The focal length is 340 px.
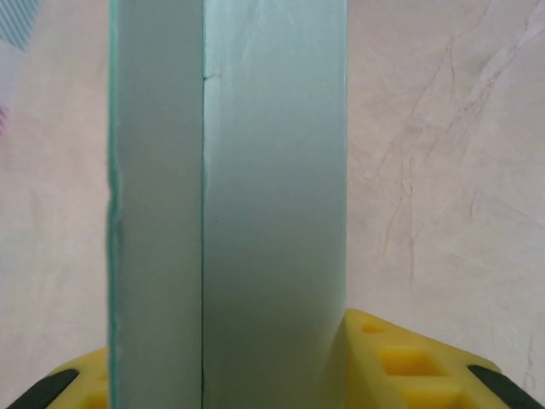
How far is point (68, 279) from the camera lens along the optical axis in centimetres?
34.4

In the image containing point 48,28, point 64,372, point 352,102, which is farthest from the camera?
point 48,28

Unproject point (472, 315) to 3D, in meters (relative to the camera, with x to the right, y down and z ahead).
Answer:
(0.115, 0.062, 0.186)

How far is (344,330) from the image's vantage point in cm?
7.4

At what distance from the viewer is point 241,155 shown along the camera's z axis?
0.070 metres

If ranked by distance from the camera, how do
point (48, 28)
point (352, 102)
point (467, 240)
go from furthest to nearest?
point (48, 28) > point (352, 102) > point (467, 240)

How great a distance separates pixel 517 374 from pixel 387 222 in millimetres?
103

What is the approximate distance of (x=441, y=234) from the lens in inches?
7.88

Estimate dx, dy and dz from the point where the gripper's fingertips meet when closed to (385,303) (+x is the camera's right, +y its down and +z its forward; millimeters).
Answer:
(72, 26, 115)

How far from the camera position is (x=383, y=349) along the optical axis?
0.070 metres

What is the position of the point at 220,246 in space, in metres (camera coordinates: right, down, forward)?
(-0.010, 0.009, 0.070)

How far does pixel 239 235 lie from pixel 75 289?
336 mm

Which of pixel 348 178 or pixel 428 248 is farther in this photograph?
pixel 348 178

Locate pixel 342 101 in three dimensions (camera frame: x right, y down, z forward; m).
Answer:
(0.016, -0.022, 0.072)

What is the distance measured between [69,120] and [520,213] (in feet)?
1.449

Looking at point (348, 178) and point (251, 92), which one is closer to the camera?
point (251, 92)

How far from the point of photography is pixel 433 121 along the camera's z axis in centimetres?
21.3

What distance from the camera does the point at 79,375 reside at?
6.1cm

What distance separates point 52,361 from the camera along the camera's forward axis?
334 millimetres

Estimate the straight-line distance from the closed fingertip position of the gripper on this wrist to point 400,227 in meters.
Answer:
0.146

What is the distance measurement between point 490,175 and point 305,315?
6.98 inches

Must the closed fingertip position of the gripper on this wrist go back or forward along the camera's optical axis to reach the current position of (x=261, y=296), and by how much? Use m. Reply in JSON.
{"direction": "back", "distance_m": 0.022}

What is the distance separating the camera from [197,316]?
0.218 ft

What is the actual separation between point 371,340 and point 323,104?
53 millimetres

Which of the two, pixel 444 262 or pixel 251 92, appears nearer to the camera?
pixel 251 92

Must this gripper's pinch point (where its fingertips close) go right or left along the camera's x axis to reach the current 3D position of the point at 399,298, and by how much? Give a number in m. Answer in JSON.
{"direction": "right", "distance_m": 0.080}
